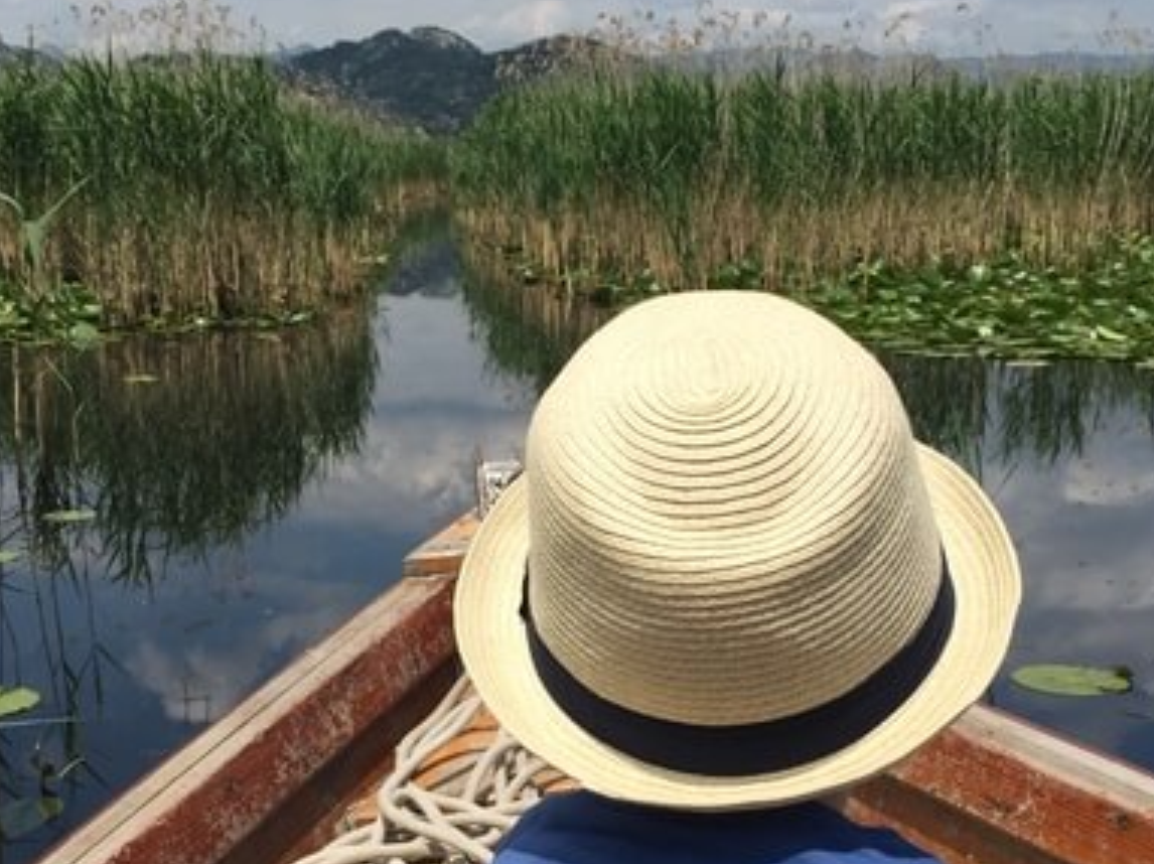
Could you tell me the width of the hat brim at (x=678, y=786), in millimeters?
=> 254mm
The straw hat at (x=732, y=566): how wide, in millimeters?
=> 240mm
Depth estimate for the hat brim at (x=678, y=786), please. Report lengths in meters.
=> 0.99m
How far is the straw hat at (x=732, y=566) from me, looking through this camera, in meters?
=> 0.96m
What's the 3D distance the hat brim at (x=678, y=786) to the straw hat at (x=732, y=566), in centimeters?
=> 10cm
